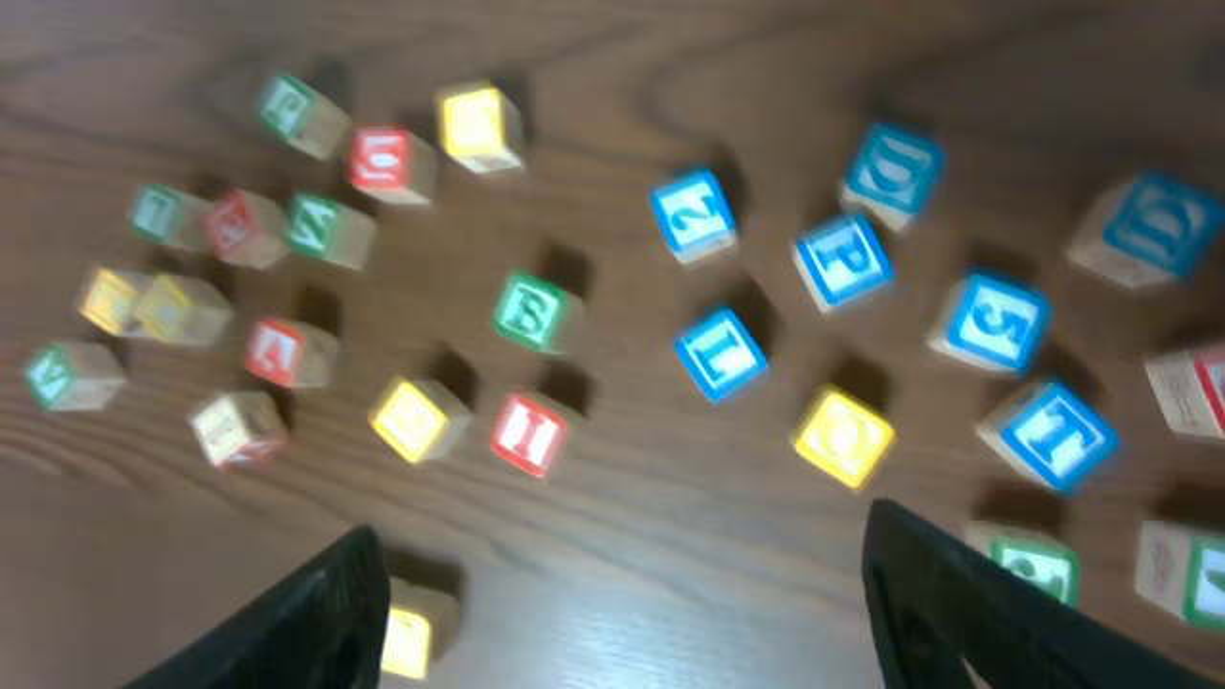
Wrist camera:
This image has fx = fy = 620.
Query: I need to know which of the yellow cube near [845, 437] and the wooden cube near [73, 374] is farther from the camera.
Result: The wooden cube.
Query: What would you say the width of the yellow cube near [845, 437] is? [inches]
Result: 1.3in.
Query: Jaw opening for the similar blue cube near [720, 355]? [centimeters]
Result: 2.9cm.
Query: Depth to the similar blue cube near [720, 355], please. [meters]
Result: 0.267m.
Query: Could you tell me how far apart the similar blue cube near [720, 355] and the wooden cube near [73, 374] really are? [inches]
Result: 14.7in.
